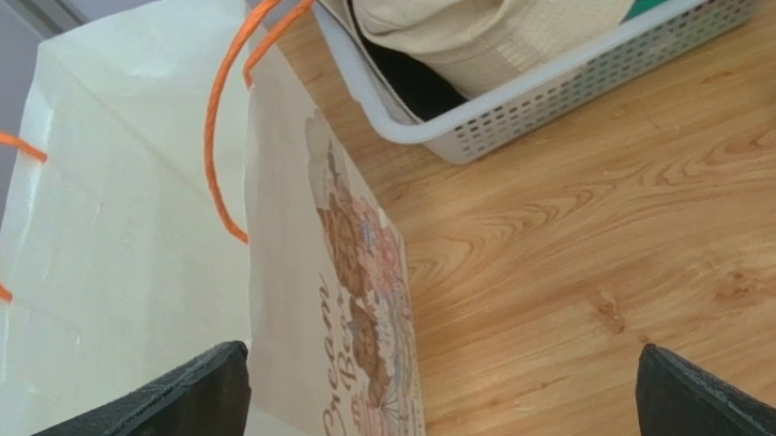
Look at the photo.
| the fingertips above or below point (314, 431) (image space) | Above |
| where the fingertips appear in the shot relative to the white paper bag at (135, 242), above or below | Below |
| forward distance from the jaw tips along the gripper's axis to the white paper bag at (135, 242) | 7.2 inches |
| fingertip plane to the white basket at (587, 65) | 14.0 inches |
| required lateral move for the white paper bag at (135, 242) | Left |
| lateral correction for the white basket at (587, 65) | Right |
